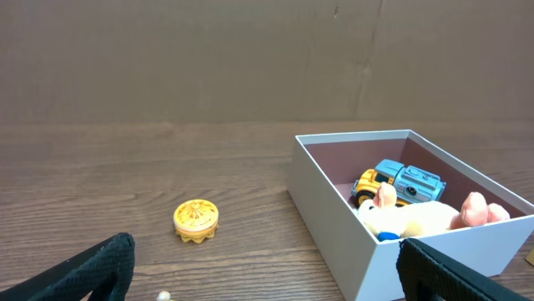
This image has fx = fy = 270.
Suppose the planner flips the frame vertically. Which side, right or left, holds the plush animal?
a. left
b. right
Answer: b.
Someone behind the camera has a finger on the plush animal. Should I tell them to slide it left or right to reach the yellow round toy?
a. right
b. left
Answer: b.
If things can only be pushed leftward in the camera's view, which of the truck or the yellow round toy should be pushed to widen the gap between them?
a. the truck
b. the yellow round toy
Answer: b.
Swinging the camera left or right: which one points it more away from the truck?
a. left
b. right
Answer: a.
